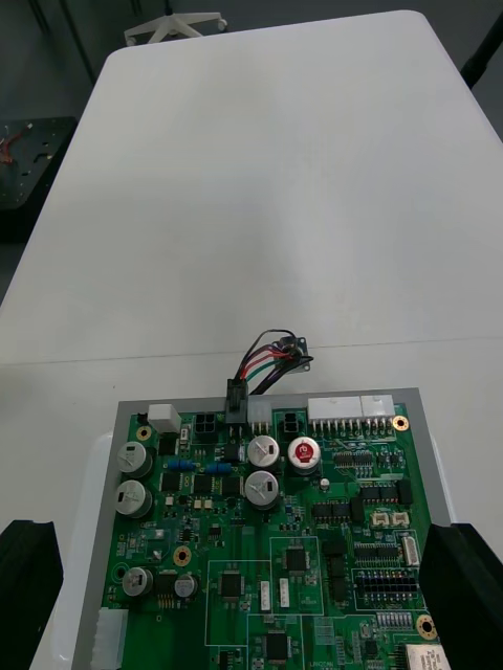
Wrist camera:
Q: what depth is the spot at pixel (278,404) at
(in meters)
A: 0.256 m
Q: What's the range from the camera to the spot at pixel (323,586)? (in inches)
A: 8.1 in
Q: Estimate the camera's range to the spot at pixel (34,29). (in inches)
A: 133.1 in
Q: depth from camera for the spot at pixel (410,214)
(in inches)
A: 21.9 in
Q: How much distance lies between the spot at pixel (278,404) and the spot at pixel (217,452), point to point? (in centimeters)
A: 4.7 cm
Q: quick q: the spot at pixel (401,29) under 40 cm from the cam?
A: no
